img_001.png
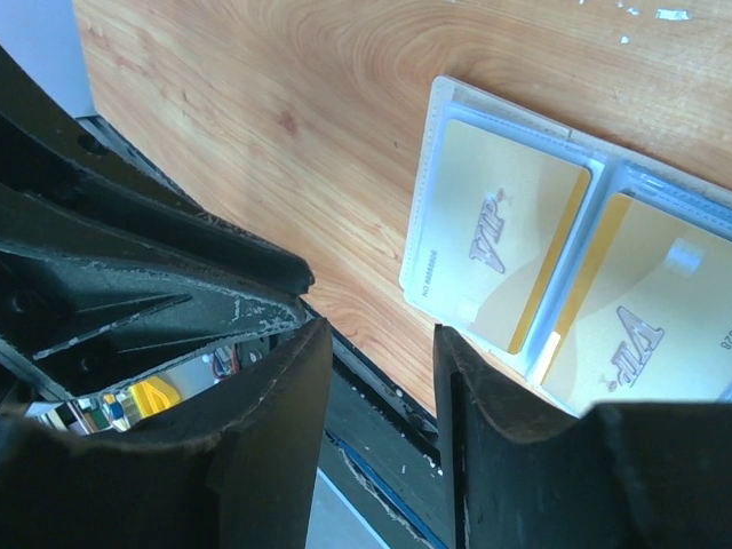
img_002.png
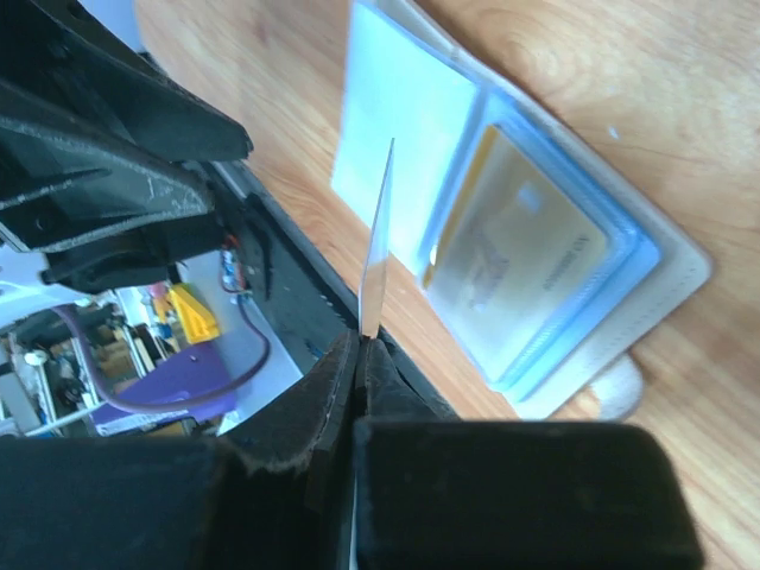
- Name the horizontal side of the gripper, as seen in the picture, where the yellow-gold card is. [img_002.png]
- Right
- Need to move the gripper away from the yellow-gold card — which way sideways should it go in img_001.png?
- Left
